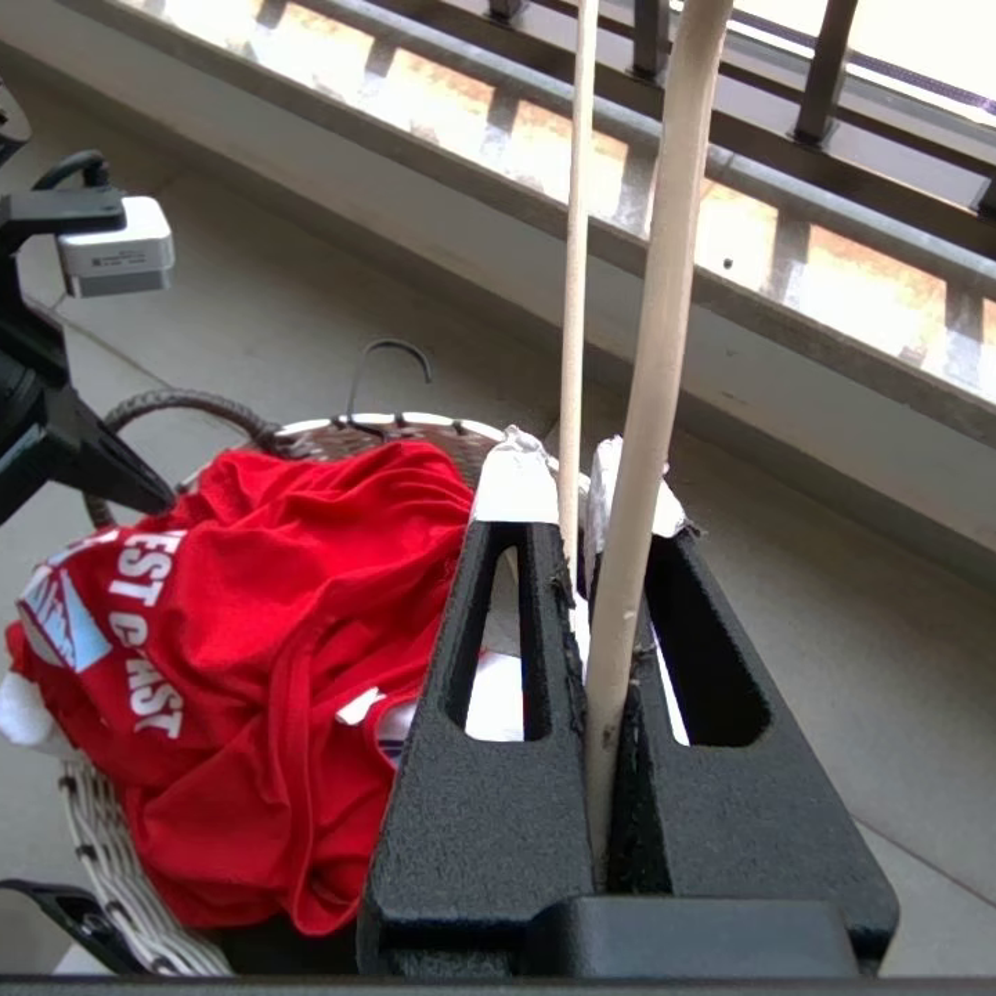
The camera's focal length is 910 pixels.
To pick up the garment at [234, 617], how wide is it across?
about 18.1 cm
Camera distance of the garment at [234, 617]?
about 43.8 cm
